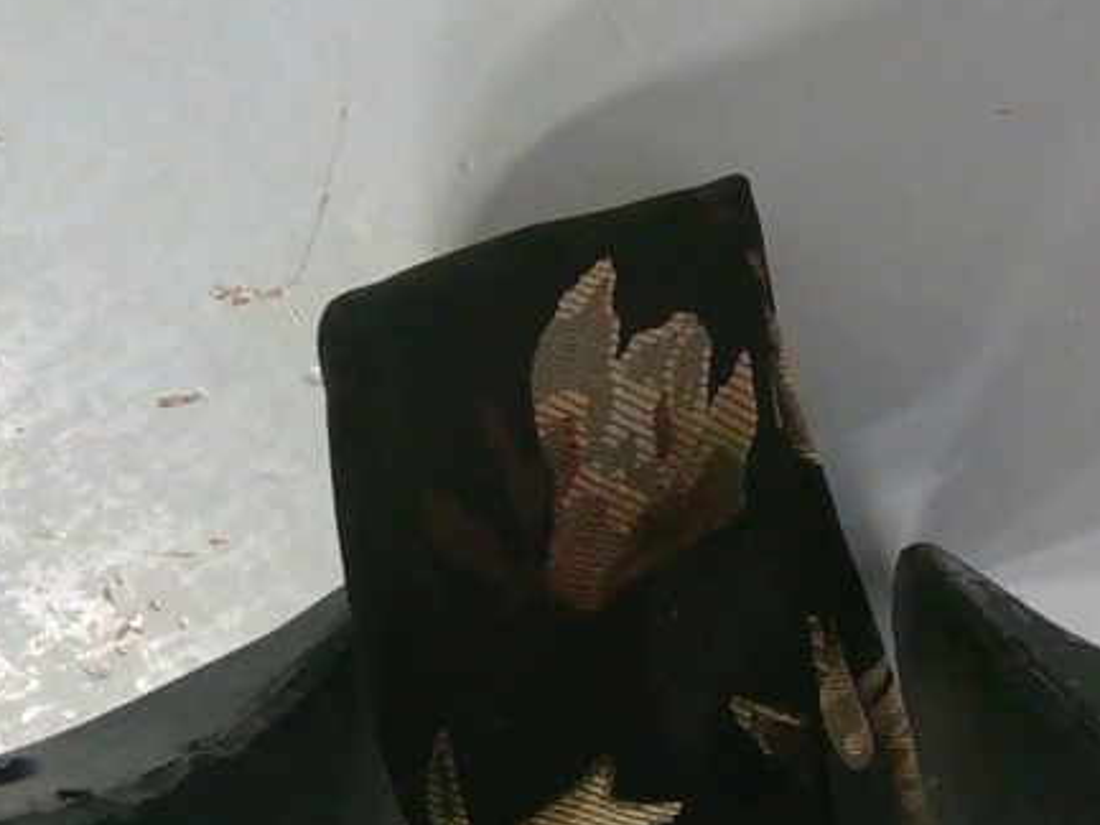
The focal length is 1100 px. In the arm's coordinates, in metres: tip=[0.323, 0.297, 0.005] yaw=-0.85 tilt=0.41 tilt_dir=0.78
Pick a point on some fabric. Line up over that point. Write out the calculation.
Fabric: pixel (637, 701)
Going straight down, the gripper lands at: (660, 559)
Error right in the image ≈ 0.001 m
Error up in the image ≈ 0.021 m, ignoring height (the point only appears below the landing spot because of the viewpoint)
Image right, in the arm's axes = (cos(yaw), sin(yaw)) = (cos(-0.85), sin(-0.85)) = (0.660, -0.751)
Image up, in the arm's axes = (-sin(yaw), cos(yaw)) = (0.751, 0.660)
Move = error right · image right + error up · image up = 0.001 · (0.660, -0.751) + 0.021 · (0.751, 0.660) = (0.016, 0.013) m
New position = tip + move = (0.323, 0.297) + (0.016, 0.013) = (0.339, 0.310) m
Distance to move = √(0.016² + 0.013²) = 0.021 m
Lined up before the move (within 0.02 m)? 0.021 ≥ 0.02, so no
